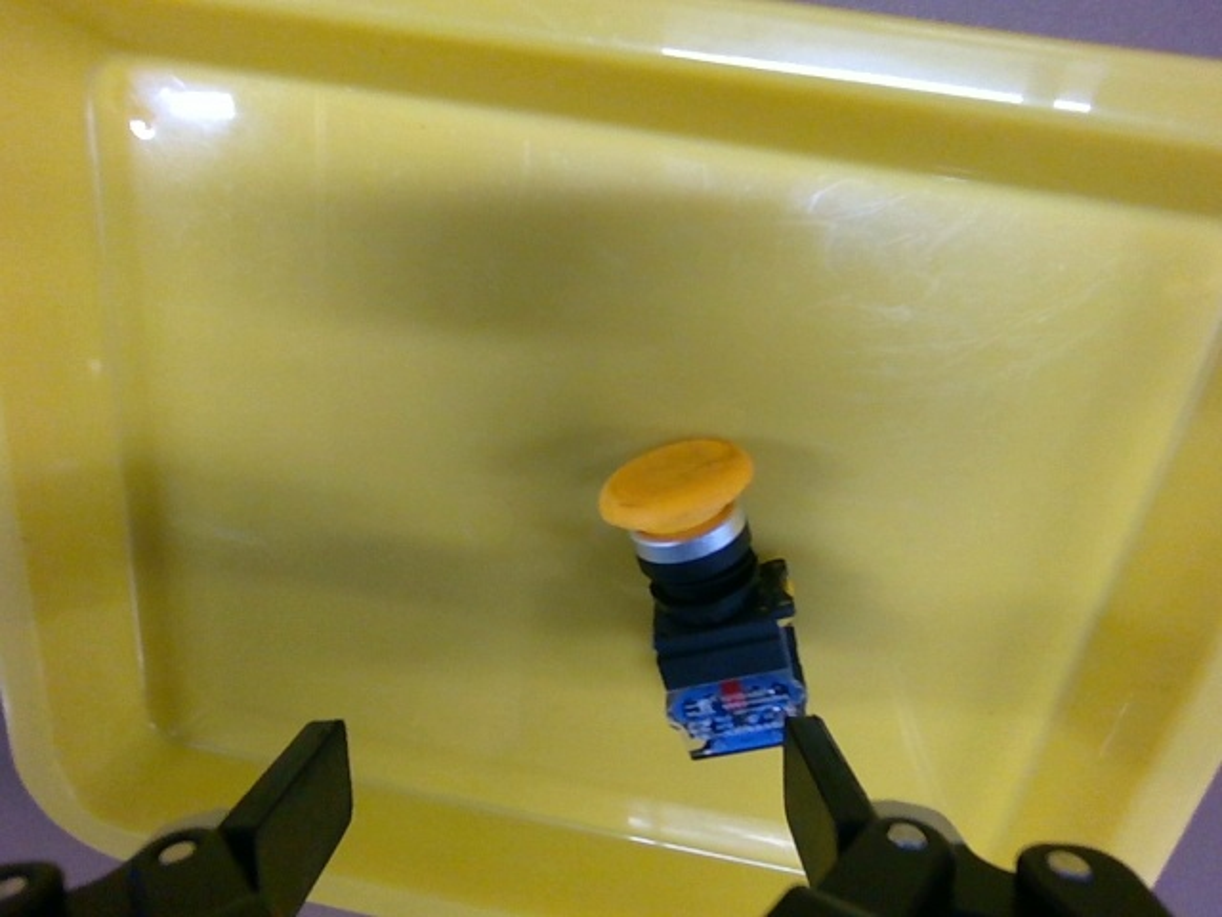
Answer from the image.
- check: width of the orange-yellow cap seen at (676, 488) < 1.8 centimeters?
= no
